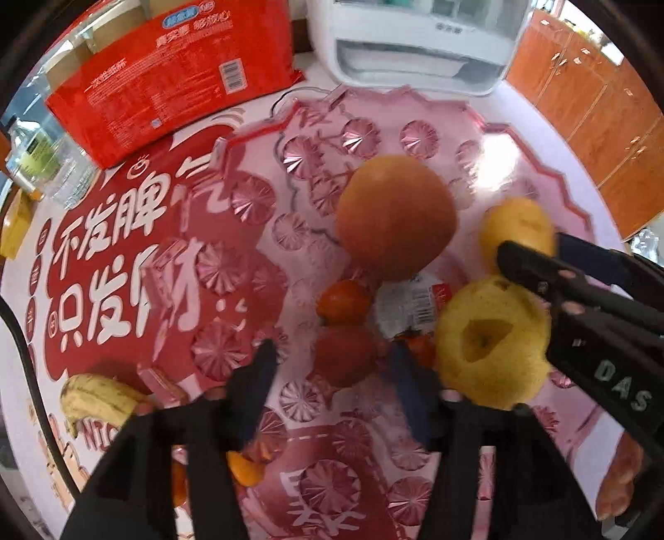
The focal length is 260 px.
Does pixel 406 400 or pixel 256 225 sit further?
pixel 256 225

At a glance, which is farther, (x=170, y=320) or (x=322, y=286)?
(x=322, y=286)

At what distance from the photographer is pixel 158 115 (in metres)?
0.188

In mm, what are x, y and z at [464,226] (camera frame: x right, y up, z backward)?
(98, 40, -166)

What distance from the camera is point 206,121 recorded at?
0.752ft

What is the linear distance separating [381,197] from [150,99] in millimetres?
267

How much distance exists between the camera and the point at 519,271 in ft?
0.302

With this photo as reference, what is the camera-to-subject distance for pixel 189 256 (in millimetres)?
109

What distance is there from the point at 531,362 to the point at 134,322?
0.259 metres

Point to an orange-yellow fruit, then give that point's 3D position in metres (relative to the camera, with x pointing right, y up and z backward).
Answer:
(515, 224), at (0.098, 0.030, -0.107)

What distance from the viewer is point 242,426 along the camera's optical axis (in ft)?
0.210

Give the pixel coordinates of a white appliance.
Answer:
(415, 46)

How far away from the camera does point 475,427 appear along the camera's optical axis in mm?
57

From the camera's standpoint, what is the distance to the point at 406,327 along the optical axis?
0.153m

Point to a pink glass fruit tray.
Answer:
[419,137]

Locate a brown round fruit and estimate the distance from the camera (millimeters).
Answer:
(394, 216), 114 millimeters

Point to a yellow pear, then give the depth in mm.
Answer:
(494, 345), 96 mm

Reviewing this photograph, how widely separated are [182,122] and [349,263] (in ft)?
0.838

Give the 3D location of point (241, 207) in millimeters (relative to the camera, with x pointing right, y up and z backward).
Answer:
(-49, 41, -131)

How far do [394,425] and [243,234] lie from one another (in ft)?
0.476

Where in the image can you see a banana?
(96,399)

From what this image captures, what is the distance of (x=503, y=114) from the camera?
23.8 centimetres

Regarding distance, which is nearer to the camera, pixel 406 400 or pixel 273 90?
pixel 406 400
